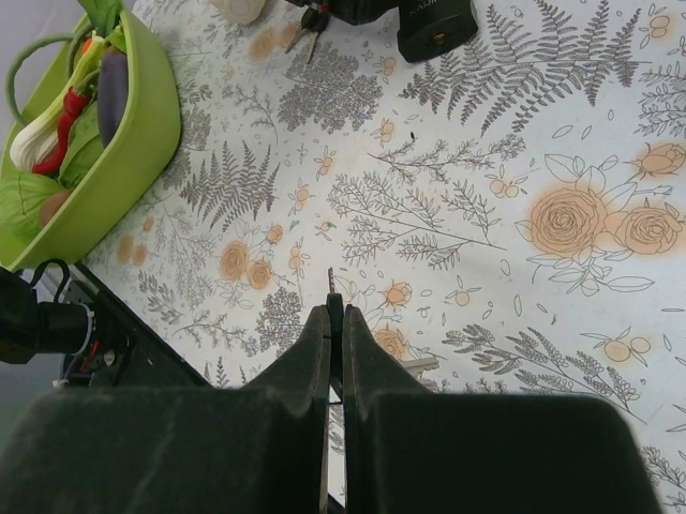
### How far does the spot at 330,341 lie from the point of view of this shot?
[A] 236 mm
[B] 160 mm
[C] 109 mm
[C]

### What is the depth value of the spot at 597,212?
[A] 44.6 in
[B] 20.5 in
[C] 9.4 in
[C]

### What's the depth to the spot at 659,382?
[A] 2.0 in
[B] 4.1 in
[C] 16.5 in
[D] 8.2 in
[D]

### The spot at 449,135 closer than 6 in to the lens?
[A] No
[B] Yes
[A]

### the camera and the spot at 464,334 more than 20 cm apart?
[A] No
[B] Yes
[B]

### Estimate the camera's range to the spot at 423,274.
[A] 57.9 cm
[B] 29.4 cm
[B]

